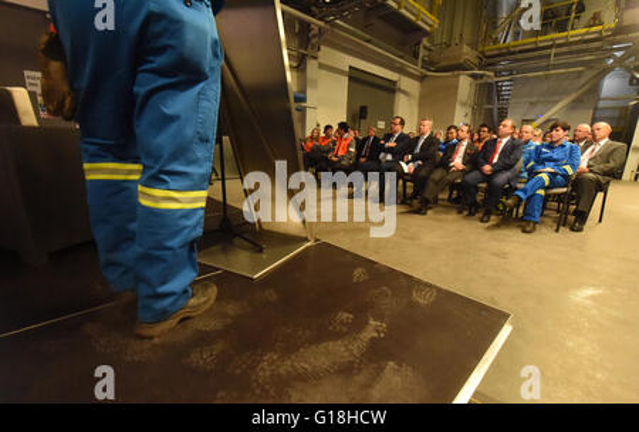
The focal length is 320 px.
Q1. The person in blue safety suit seen at x=545, y=174 — how wide is it in reality, in cm? Round it.
A1. 53

